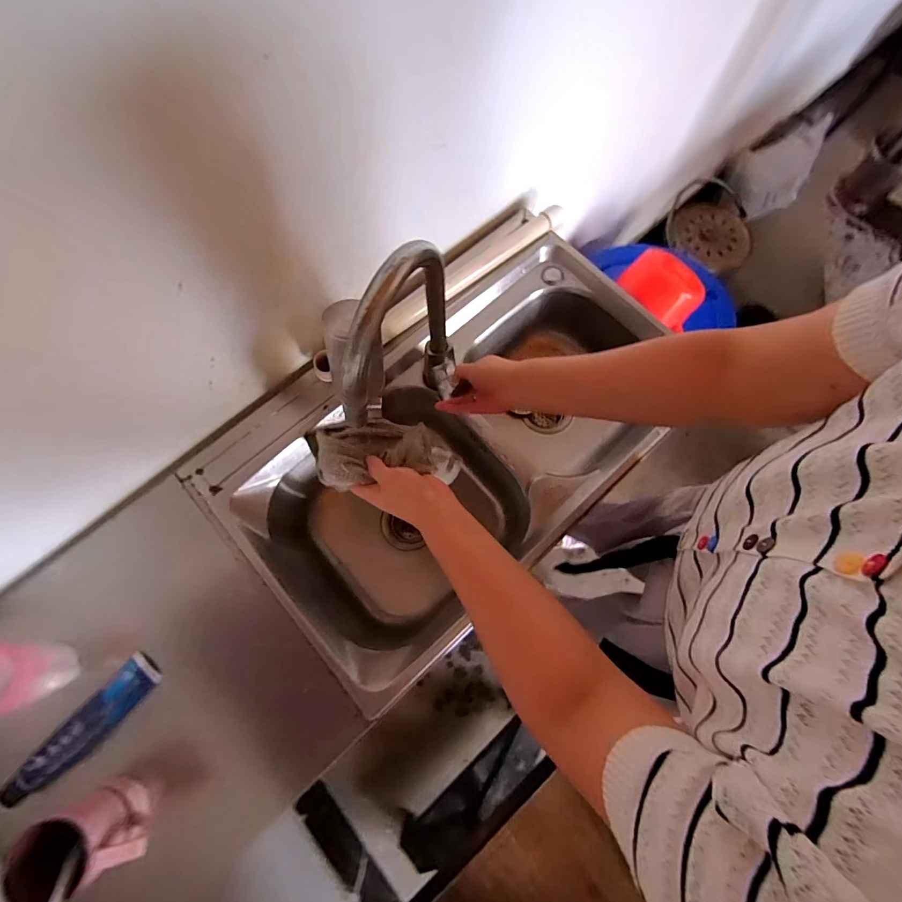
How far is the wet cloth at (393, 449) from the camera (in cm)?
53.6
